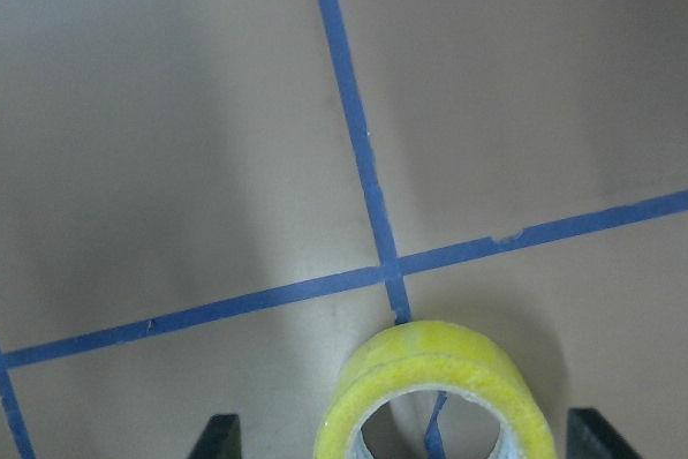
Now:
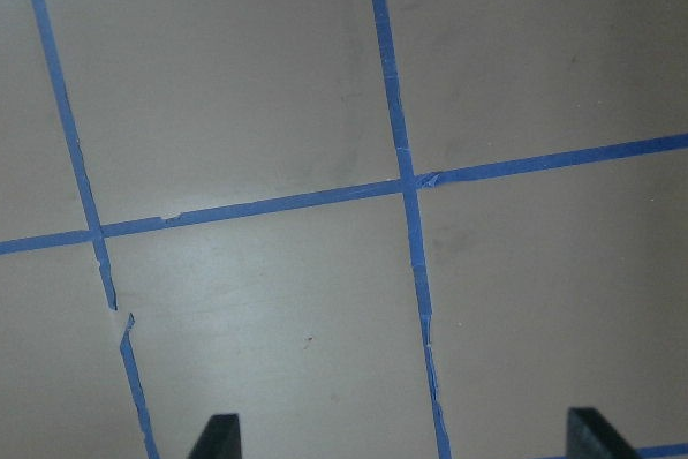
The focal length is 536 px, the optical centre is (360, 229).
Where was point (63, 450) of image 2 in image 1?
out of view
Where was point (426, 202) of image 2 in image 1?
out of view
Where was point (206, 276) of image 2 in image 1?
hidden
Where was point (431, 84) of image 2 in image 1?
out of view
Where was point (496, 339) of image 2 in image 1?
out of view
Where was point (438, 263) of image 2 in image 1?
out of view
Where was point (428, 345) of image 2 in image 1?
out of view
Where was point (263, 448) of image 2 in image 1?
out of view
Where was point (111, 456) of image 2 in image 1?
out of view
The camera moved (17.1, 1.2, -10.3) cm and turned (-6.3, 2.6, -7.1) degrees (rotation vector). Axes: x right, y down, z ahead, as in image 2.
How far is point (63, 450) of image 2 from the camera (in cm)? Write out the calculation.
Match in image 1: out of view, so can't triangulate
Depth by eye ≈ 46.6 cm
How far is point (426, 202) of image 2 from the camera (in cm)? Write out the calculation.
Match in image 1: out of view, so can't triangulate
Depth by eye ≈ 39.7 cm
